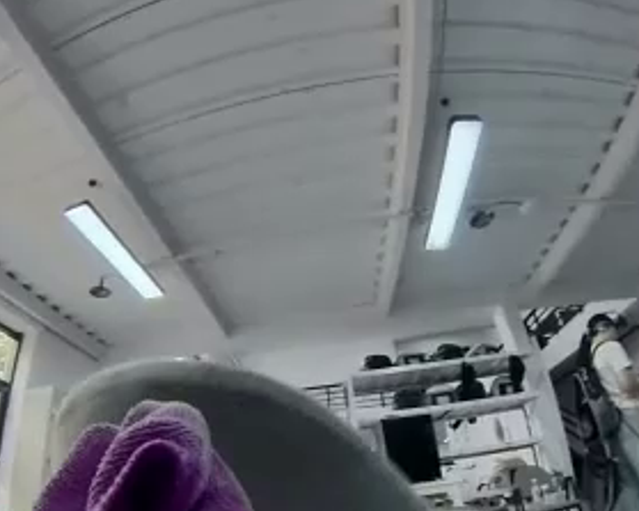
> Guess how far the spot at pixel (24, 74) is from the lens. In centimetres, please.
164
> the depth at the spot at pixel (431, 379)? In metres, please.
3.57
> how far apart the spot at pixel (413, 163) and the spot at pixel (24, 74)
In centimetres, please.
260
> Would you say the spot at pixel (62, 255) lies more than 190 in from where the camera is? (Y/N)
N
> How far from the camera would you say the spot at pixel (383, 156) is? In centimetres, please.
279
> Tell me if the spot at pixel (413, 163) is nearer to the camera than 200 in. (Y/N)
Y
